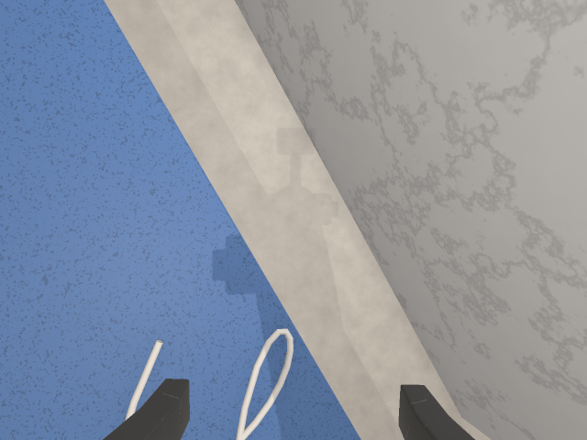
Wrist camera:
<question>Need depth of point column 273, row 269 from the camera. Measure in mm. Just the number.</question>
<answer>1033</answer>
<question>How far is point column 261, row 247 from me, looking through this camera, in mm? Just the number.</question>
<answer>1026</answer>
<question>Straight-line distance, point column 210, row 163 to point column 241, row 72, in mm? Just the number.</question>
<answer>271</answer>
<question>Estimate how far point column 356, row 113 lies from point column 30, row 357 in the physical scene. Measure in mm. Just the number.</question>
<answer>665</answer>
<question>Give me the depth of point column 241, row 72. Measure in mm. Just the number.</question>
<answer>1018</answer>
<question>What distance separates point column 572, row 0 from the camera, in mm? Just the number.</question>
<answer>328</answer>
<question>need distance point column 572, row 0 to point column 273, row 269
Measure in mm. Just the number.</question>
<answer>841</answer>
